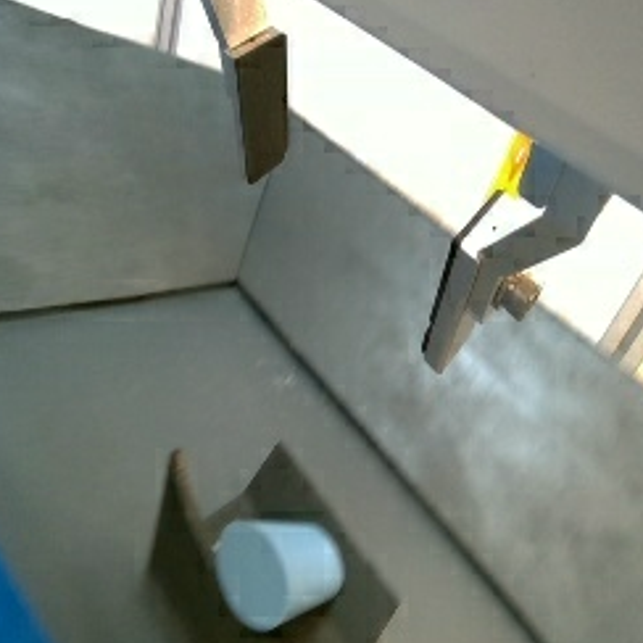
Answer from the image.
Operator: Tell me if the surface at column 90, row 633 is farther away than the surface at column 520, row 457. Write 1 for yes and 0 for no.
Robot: 0
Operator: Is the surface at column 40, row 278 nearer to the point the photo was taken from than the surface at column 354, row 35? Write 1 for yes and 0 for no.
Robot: 1
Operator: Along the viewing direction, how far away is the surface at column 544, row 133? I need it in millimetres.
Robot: The depth is 65 mm.
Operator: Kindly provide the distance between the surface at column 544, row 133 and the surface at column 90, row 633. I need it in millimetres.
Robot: approx 267 mm
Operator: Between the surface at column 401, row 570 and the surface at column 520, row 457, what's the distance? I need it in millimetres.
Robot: roughly 141 mm
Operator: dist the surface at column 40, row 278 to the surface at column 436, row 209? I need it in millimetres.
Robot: I get 466 mm.
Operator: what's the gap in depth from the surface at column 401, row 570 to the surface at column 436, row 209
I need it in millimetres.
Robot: 241 mm behind.
